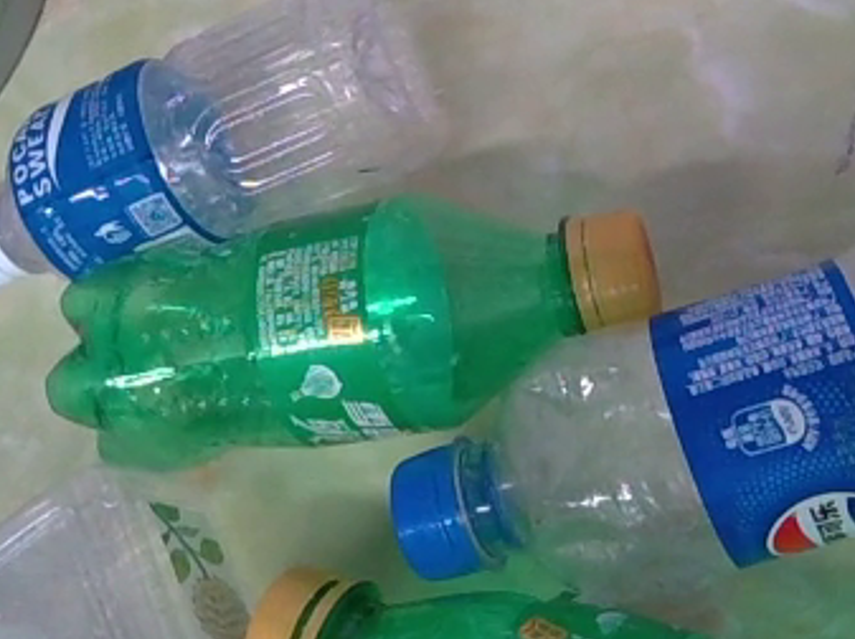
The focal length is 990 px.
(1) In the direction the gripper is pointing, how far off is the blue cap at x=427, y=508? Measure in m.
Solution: 0.11m
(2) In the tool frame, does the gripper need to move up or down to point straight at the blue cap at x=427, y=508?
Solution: down
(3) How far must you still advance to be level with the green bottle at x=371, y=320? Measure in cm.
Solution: 13cm
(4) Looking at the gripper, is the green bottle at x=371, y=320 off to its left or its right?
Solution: left
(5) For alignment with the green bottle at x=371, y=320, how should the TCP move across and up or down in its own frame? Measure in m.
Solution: 0.01m to the left, then 0.05m down
